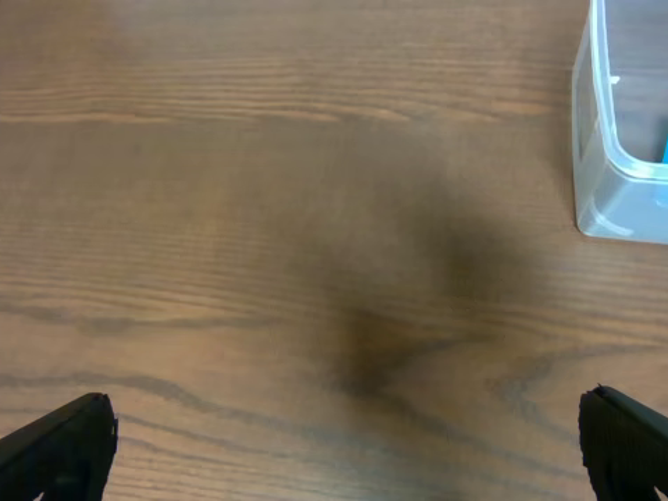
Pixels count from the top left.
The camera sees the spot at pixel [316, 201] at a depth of 365 mm.
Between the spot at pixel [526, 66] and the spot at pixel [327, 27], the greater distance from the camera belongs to the spot at pixel [327, 27].
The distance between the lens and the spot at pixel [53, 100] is 477 mm.
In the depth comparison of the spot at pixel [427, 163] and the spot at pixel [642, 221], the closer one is the spot at pixel [642, 221].
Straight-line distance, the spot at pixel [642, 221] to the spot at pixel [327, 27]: 339 mm.
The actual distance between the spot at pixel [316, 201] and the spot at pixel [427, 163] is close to 94 mm.
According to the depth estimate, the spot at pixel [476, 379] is 284 mm from the camera.
